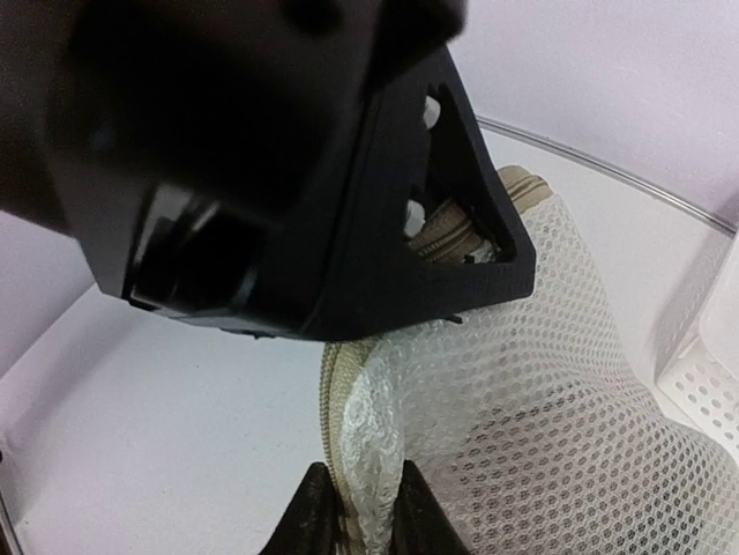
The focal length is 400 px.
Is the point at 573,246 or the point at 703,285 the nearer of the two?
the point at 573,246

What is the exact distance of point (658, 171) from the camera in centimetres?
38.9

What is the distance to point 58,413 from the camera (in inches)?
11.80

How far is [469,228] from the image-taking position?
96 mm

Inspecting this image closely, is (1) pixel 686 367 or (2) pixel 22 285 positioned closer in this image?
(1) pixel 686 367

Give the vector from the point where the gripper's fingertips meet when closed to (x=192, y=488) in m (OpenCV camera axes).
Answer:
(-0.127, 0.105, 0.155)

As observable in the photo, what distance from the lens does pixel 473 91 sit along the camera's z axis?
1.690 ft

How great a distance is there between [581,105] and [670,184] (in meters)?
0.152

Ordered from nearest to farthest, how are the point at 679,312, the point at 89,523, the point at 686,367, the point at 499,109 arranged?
the point at 686,367, the point at 89,523, the point at 679,312, the point at 499,109

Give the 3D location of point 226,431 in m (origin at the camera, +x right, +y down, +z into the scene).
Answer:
(-0.103, 0.116, 0.276)

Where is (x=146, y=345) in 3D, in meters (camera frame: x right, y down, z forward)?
(-0.207, 0.063, 0.340)

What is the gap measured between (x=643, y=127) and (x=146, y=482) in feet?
2.047

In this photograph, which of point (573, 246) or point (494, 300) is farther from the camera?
point (573, 246)

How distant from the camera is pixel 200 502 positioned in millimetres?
242

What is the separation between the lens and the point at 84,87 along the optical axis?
0.106 feet

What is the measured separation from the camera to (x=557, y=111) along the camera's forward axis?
44.4 centimetres

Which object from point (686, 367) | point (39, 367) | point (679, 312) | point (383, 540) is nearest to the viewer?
point (383, 540)

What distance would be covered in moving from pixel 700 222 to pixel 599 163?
0.503 feet

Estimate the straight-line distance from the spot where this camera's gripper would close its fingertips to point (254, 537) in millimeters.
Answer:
194

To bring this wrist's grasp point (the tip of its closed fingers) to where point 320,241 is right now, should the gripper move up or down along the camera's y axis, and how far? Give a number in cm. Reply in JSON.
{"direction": "up", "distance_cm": 5.6}

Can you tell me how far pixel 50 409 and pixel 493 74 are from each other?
666mm

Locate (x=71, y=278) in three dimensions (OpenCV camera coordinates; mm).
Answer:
(-358, -1, 399)

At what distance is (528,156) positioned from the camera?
1.413 feet

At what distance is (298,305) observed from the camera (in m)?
0.049

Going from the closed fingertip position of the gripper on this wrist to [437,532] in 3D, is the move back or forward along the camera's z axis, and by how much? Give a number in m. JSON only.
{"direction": "back", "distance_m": 0.037}

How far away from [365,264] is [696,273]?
1.338 feet

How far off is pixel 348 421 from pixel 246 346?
0.267 meters
